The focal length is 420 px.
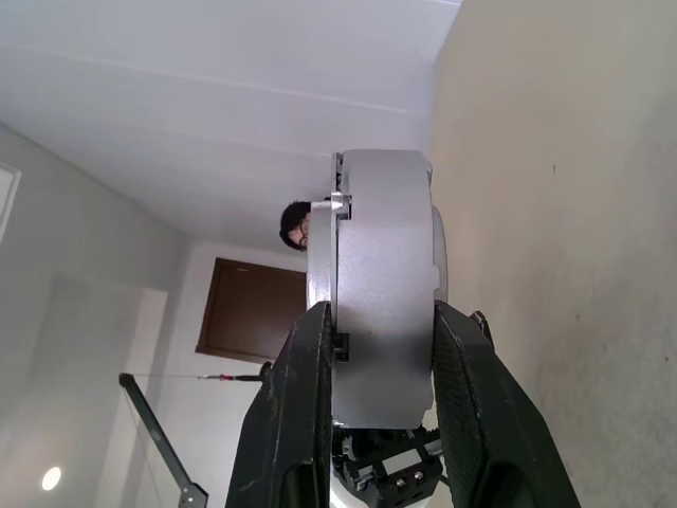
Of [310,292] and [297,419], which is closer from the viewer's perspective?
[297,419]

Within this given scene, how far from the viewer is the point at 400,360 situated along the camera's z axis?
95mm

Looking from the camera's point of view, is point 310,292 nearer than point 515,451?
No

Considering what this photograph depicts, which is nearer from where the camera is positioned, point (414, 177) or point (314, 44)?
point (414, 177)

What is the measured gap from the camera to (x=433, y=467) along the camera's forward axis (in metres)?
0.203

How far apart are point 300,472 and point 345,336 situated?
0.038 meters

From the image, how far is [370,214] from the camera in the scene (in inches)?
3.85

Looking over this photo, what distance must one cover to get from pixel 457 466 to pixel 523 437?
0.61 inches

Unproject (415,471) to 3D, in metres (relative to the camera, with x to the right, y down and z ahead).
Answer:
(0.039, 0.104, 0.198)

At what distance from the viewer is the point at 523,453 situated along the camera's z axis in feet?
0.203

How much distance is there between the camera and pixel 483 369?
0.243 feet

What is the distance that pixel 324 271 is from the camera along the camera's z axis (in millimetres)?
104

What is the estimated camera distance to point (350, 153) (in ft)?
0.362

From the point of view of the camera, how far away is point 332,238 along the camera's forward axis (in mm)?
97

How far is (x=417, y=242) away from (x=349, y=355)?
30 millimetres

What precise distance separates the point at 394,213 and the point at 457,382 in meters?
0.041

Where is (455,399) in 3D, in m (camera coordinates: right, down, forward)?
(0.022, 0.027, 0.077)

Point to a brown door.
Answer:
(248, 306)
